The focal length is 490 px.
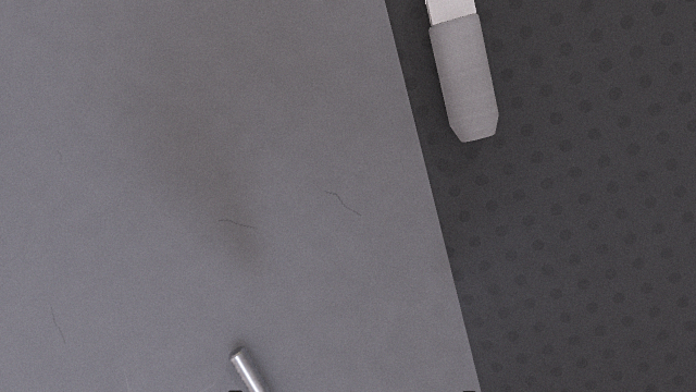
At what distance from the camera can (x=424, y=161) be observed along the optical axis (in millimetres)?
179

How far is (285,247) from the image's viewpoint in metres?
0.188

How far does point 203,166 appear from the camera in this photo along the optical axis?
18.3 centimetres

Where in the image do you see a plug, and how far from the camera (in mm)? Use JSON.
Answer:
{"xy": [462, 68], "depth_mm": 158}

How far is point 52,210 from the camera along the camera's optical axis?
0.190 metres

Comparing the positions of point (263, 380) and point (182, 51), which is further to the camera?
point (263, 380)

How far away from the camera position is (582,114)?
173 mm

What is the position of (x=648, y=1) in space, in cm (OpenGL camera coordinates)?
(10.0, 6.4, -16.3)

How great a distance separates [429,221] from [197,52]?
103 mm

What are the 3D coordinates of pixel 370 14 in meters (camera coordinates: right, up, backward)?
(0.008, 0.062, -0.168)

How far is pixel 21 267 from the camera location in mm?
196

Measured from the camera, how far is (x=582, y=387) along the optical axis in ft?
0.643

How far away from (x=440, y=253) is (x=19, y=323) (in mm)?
173

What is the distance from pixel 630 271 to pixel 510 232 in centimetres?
4.7

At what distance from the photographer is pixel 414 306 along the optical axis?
0.191m

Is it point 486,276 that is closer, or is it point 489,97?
point 489,97

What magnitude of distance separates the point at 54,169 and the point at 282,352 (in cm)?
11.2

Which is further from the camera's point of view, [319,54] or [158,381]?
[158,381]
